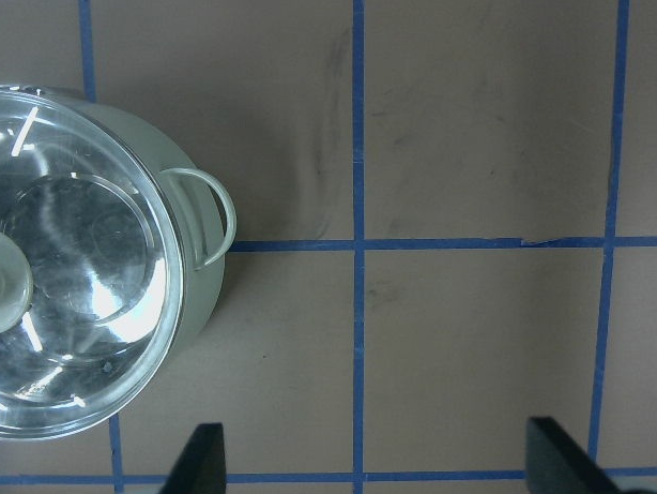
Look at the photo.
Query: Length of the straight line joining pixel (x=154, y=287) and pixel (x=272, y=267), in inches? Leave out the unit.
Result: 4
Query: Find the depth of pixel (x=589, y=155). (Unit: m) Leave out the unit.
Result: 0.45
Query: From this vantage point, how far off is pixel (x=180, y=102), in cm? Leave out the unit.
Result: 45
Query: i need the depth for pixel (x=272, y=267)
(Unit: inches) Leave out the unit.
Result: 19
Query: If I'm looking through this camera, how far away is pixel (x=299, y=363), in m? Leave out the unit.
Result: 0.48
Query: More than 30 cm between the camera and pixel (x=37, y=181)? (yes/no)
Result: yes
